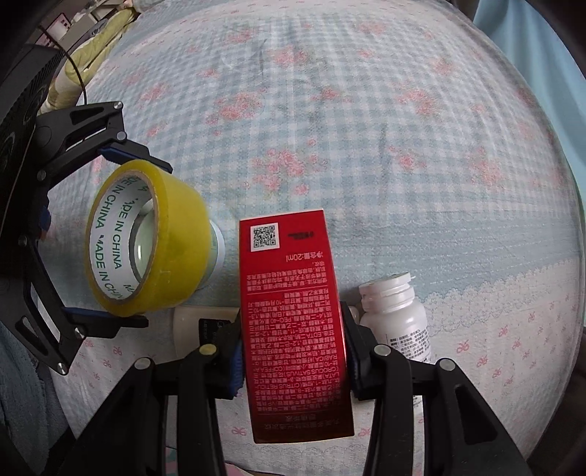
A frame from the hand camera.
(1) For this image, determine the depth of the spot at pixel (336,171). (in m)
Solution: Its depth is about 0.175 m.
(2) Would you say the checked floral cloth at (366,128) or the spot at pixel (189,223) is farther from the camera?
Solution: The more distant is the checked floral cloth at (366,128).
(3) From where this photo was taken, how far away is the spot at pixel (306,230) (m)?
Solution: Around 0.098 m.
